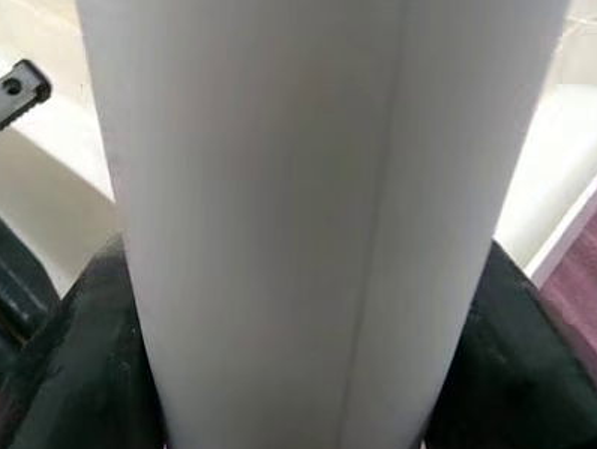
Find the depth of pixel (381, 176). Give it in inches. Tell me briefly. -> The range from the camera to pixel (381, 176) is 2.2 inches.
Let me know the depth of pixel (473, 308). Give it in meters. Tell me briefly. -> The distance between the lens and pixel (473, 308) is 0.068 meters.
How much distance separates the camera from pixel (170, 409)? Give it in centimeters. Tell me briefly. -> The camera is separated from pixel (170, 409) by 6.7 centimeters.
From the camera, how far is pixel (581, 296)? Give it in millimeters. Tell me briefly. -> Seen from the camera, pixel (581, 296) lies at a depth of 292 millimeters.
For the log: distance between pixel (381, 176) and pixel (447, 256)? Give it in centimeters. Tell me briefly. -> The estimated distance from pixel (447, 256) to pixel (381, 176) is 1.1 centimeters.
